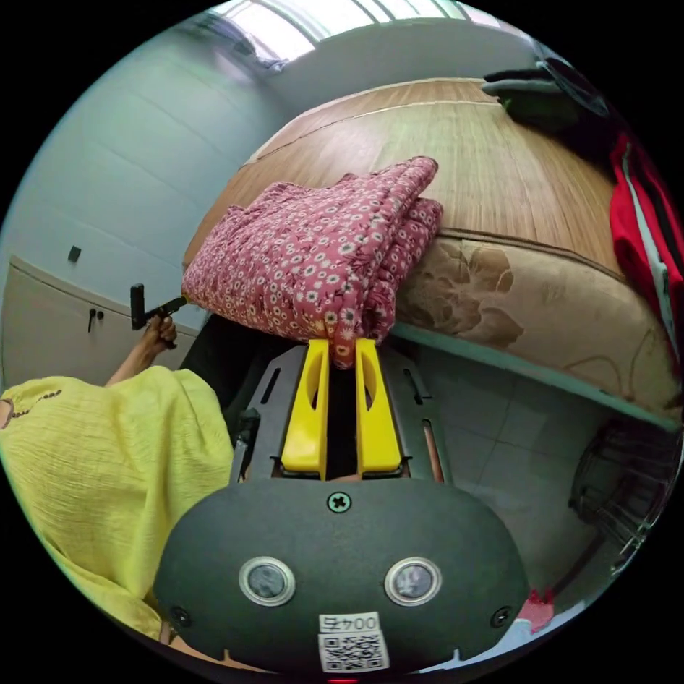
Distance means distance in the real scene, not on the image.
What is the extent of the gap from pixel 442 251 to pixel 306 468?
0.27 meters

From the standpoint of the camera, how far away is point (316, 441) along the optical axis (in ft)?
0.22

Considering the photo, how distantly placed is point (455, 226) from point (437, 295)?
101 millimetres

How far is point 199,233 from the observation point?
0.76 m

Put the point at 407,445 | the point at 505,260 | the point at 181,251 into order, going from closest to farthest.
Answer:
the point at 407,445 < the point at 505,260 < the point at 181,251

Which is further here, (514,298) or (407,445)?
(514,298)

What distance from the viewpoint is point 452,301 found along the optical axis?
24.4cm

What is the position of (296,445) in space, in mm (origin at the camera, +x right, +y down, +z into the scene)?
(-16, 36, 64)

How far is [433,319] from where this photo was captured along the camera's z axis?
27.9 cm

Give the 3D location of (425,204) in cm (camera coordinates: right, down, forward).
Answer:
(10.2, -17.1, 20.5)

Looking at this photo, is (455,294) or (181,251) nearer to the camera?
(455,294)

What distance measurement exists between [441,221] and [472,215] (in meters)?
0.05

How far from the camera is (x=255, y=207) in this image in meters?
0.34

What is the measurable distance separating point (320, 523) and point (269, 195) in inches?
19.46

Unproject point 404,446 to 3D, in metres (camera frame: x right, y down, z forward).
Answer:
(0.022, 0.037, 0.063)

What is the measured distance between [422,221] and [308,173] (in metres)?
0.48

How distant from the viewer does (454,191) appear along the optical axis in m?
0.24

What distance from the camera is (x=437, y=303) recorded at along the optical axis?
25.9 centimetres

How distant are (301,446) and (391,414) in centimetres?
3.7

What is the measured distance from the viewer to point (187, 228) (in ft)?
3.85

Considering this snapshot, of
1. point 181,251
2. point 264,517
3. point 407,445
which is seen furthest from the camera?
point 181,251

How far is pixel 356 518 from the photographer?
3.9 centimetres

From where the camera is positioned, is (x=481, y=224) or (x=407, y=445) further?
(x=481, y=224)
